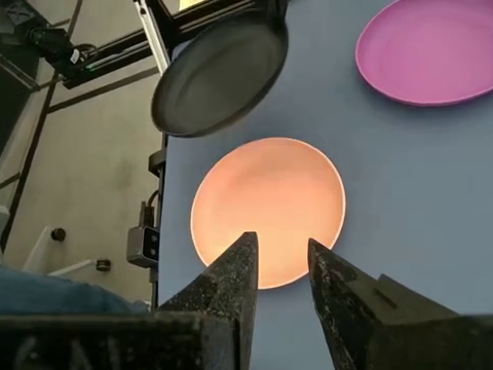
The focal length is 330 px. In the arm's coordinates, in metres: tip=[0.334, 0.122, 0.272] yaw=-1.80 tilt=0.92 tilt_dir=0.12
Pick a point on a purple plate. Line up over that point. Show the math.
Purple plate: pixel (444, 47)
Going straight down, the gripper lands at: (371, 324)
Gap right in the picture ≈ 0.145 m
Gap up in the picture ≈ 0.321 m
Picture right, in the arm's axes = (cos(yaw), sin(yaw)) = (cos(-1.80), sin(-1.80)) = (-0.227, -0.974)
Picture up, in the arm's axes = (-sin(yaw), cos(yaw)) = (0.974, -0.227)
Move = gap right × picture right + gap up × picture up = 0.145 × (-0.227, -0.974) + 0.321 × (0.974, -0.227) = (0.280, -0.214) m
Target = tip + move = (0.334, 0.122) + (0.280, -0.214) = (0.614, -0.092) m
Length of the move = √(0.280² + (-0.214)²) = 0.352 m
Lined up before the move (within 0.02 m)? 0.352 ≥ 0.02, so no
